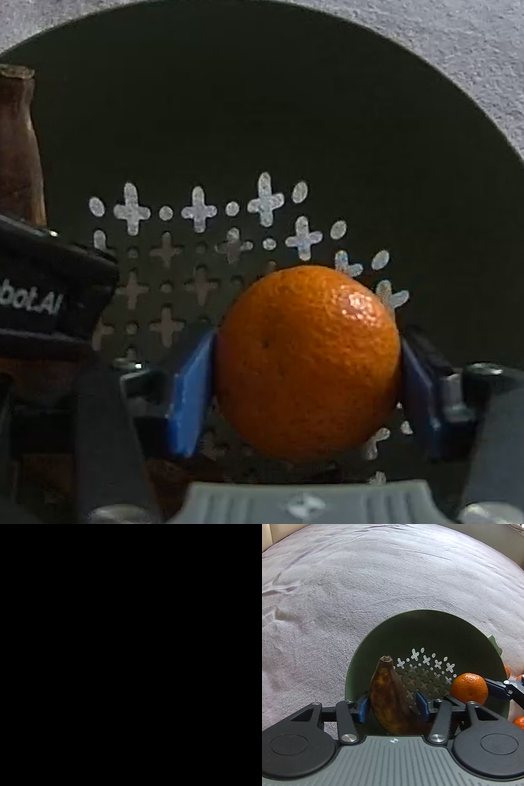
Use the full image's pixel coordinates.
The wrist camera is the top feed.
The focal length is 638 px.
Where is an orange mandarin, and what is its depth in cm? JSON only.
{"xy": [308, 360], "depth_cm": 11.8}
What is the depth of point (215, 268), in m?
0.23
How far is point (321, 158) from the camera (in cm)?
22.8
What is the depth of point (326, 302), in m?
0.12
